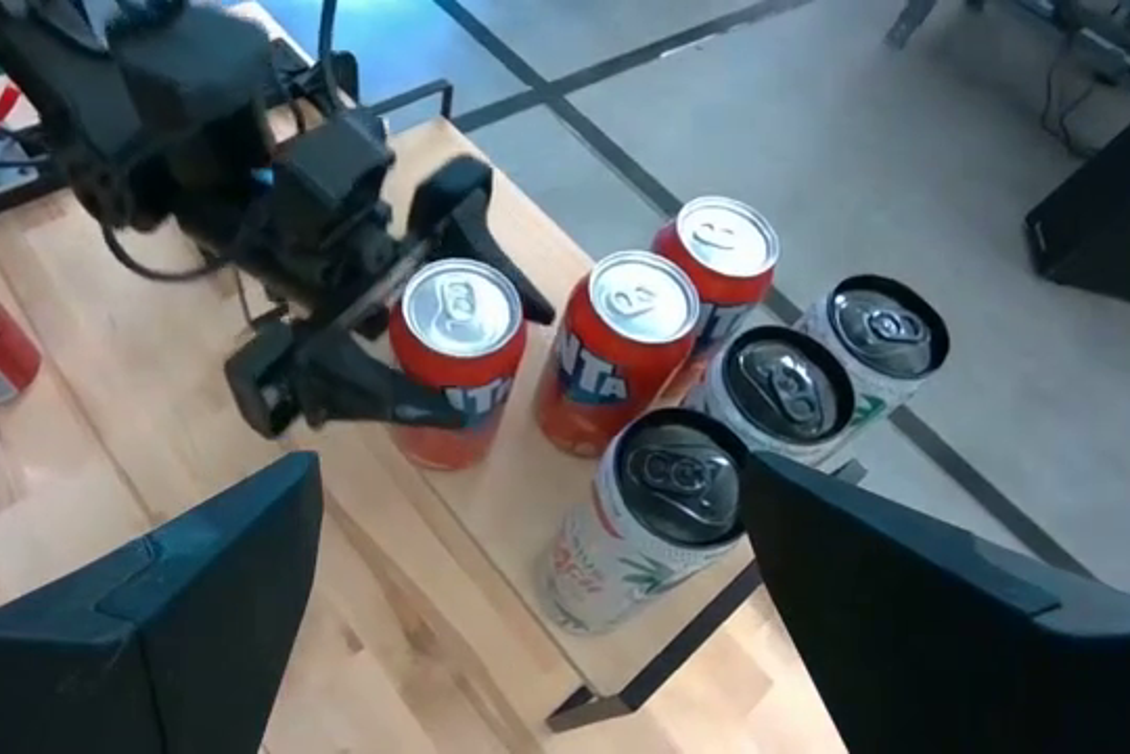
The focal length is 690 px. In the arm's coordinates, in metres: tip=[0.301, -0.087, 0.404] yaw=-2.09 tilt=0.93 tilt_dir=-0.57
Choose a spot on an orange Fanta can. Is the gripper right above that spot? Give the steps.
Orange Fanta can: at (453, 357)
Going straight down, the gripper lands at: (457, 730)
Gap right in the picture: about -0.015 m
Gap up in the picture: about 0.125 m
Picture right, in the arm's axes = (cos(yaw), sin(yaw)) = (cos(-2.09), sin(-2.09)) = (-0.496, -0.868)
Picture up, in the arm's axes = (-sin(yaw), cos(yaw)) = (0.868, -0.496)
Move = gap right * picture right + gap up * picture up = -0.015 * (-0.496, -0.868) + 0.125 * (0.868, -0.496) = (0.116, -0.049) m
New position = tip + move = (0.301, -0.087) + (0.116, -0.049) = (0.417, -0.136) m
Distance to move = sqrt(0.116^2 + (-0.049)^2) = 0.126 m
Lined up (within 0.02 m)? 0.126 >= 0.02, so no
